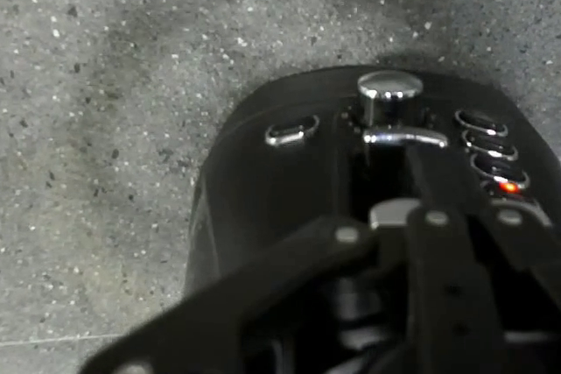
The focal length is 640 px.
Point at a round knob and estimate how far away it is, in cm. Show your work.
Position in the image: (391, 88)
Endpoints: (361, 98), (419, 96)
Apparent size = √((419 - 361)² + (98 - 96)²) = 58 px
Real size ≈ 2.0 cm
Depth = focal length × real size / apparent size = 640 × 2.0 / 58 = 22.1 cm
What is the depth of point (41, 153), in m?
0.306
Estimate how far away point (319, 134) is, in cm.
21.9
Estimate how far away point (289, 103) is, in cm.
24.9
